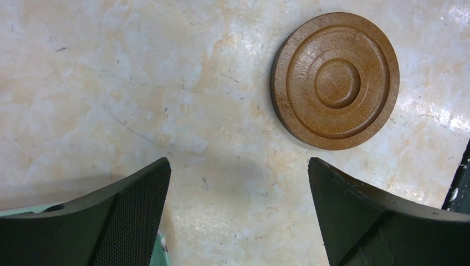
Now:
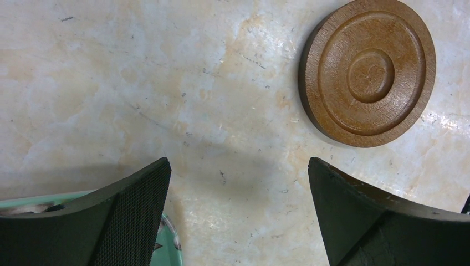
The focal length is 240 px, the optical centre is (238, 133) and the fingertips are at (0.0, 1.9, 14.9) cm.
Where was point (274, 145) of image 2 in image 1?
[252, 151]
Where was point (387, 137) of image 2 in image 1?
[358, 140]
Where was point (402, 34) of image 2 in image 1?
[364, 44]
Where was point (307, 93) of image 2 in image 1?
[277, 102]
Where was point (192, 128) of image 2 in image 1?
[175, 139]
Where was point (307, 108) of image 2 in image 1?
[279, 116]
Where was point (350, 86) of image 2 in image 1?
[319, 94]
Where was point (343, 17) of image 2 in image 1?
[306, 32]
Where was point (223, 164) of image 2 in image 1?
[205, 171]
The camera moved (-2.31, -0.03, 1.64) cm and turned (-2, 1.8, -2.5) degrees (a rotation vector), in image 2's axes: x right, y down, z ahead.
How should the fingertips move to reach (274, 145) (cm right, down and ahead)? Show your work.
Same point in image 1: (252, 151)
Lens distortion: small
Corrected for the turn = (252, 151) rotated by (2, -1.8, 2.5) degrees = (244, 143)
Parallax in x = 244 - 274 = -30 px
Pixels from centre = 244 - 238 = 6 px
Depth = (focal length · move right - pixels from centre · move ahead) / parallax = (240 · (-2.31) - 6 · 1.64) / (-30) = (-554.4 - 9.84) / (-30) = -564.24 / (-30) = 18.8 cm
Right of the camera = (x - centre x) · depth / focal length = (274 - 238) · 18.8 / 240 = 2.8 cm
Down from the camera = (y - centre y) · depth / focal length = (145 - 133) · 18.8 / 240 = 0.9 cm
From the fingertips = (right, down, depth) - fingertips = (2.8, 0.9, 18.8) - (0.0, 1.9, 14.9) = (2.8, -1.0, 3.9) cm
Would closing now pinch that exact spot? no
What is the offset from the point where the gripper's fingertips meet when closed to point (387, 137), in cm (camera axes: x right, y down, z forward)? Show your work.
Same point in image 1: (358, 140)
Lens distortion: small
Corrected for the turn = (358, 140) rotated by (2, -1.8, 2.5) degrees = (348, 137)
Parallax in x = 348 - 387 = -39 px
Pixels from centre = 348 - 238 = 110 px
Depth = (focal length · move right - pixels from centre · move ahead) / parallax = (240 · (-2.31) - 110 · 1.64) / (-39) = (-554.4 - 180.4) / (-39) = -734.8 / (-39) = 18.8 cm
Right of the camera = (x - centre x) · depth / focal length = (387 - 238) · 18.8 / 240 = 11.7 cm
Down from the camera = (y - centre y) · depth / focal length = (137 - 133) · 18.8 / 240 = 0.3 cm
From the fingertips = (right, down, depth) - fingertips = (11.7, 0.3, 18.8) - (0.0, 1.9, 14.9) = (11.7, -1.6, 3.9) cm
Would closing now pinch that exact spot? no
